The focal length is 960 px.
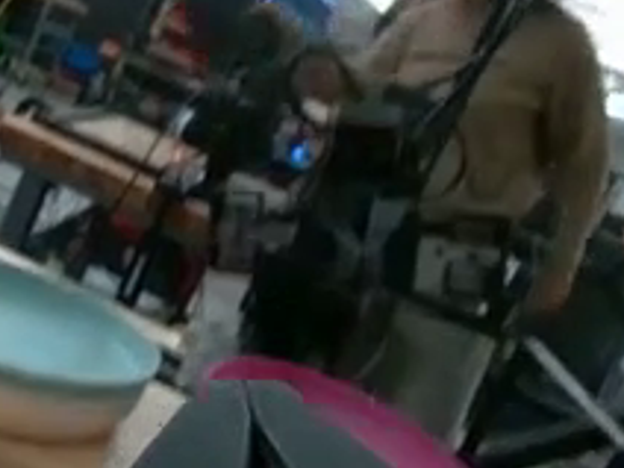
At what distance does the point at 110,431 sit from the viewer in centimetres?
51.4

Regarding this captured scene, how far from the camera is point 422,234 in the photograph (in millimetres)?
623

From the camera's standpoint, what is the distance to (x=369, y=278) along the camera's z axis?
574 mm

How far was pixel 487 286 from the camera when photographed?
61.6 centimetres

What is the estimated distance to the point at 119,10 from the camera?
4.71m

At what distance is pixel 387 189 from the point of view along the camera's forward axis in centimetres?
61.9

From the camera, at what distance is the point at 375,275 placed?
0.58m

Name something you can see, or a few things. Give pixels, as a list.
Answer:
- person (510, 104)

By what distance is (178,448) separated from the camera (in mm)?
83
